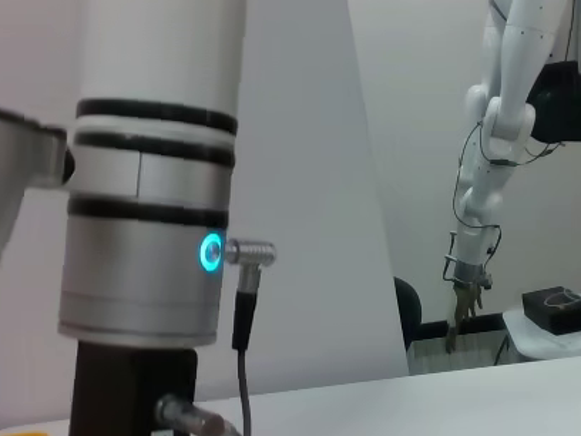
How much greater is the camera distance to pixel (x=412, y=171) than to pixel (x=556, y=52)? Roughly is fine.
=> approx. 0.6 metres
